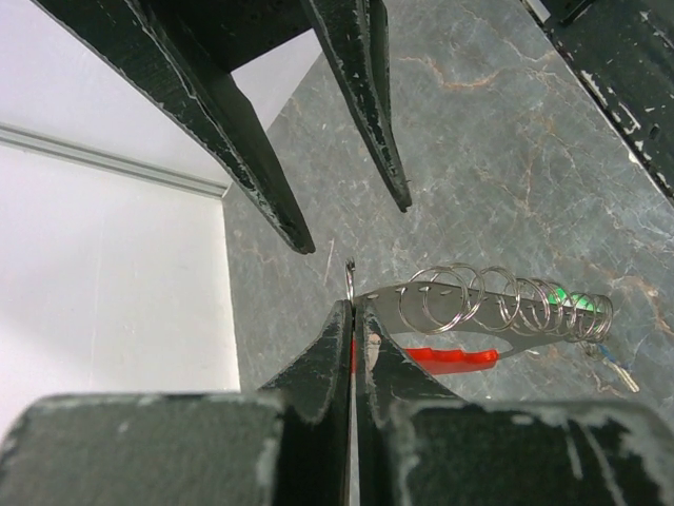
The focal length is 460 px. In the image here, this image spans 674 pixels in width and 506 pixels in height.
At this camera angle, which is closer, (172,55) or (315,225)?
(172,55)

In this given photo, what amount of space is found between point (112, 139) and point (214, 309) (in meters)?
0.39

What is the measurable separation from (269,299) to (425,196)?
0.37m

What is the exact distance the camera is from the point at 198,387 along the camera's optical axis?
32.10 inches

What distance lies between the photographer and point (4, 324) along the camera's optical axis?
70.0 centimetres

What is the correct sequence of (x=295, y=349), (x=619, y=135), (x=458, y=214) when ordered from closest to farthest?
(x=619, y=135), (x=458, y=214), (x=295, y=349)

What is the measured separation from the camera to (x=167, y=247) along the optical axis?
36.85 inches

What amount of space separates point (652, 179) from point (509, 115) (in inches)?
6.26

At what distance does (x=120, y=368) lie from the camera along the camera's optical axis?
0.76m

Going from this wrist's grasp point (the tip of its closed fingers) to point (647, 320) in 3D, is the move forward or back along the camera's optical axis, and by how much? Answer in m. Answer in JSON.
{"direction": "forward", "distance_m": 0.174}

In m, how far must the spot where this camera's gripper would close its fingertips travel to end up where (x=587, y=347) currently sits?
0.29

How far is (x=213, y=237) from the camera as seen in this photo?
1016 millimetres

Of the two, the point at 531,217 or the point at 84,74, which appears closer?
the point at 531,217

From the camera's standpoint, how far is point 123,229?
89.8 cm

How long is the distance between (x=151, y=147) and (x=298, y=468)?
1008 millimetres

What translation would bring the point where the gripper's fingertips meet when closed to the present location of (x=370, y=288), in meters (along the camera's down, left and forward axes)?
(0.026, -0.037, 0.433)

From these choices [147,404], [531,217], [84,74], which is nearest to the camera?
[147,404]

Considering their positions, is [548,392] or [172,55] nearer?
[172,55]

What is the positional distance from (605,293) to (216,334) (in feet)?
2.34

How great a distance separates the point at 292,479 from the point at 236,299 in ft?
2.90

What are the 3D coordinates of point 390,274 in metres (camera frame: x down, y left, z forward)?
(0.027, -0.066, 0.557)

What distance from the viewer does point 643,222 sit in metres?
0.34

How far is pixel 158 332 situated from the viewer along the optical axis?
83.0 centimetres

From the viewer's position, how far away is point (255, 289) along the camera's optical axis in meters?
0.84

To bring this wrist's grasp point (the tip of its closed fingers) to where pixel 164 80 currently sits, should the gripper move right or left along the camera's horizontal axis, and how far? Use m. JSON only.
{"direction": "left", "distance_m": 0.052}

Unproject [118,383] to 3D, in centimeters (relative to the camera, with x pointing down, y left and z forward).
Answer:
(20.9, 35.0, 74.5)

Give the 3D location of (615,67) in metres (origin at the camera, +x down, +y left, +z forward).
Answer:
(-0.157, -0.237, 0.372)
